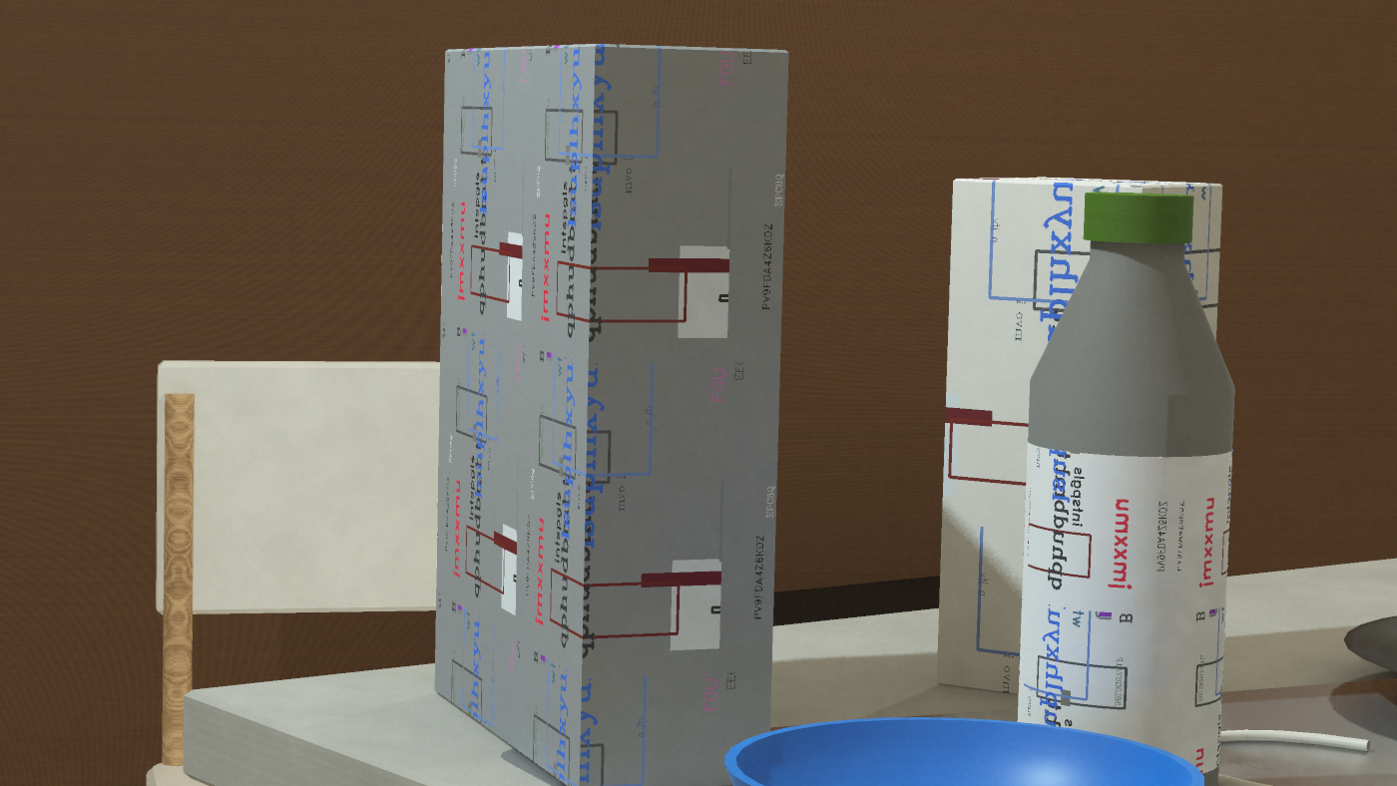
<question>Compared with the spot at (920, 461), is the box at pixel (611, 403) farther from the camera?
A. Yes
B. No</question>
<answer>B. No</answer>
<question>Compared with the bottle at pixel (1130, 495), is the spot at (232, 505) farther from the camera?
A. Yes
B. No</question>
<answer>A. Yes</answer>
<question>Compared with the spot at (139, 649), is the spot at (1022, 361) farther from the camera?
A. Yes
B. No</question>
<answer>B. No</answer>
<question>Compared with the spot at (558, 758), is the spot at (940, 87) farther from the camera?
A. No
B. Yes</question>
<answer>B. Yes</answer>
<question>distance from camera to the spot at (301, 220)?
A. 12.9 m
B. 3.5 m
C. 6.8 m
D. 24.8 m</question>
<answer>B. 3.5 m</answer>
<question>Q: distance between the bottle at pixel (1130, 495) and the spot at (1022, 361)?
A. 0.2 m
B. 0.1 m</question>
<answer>A. 0.2 m</answer>
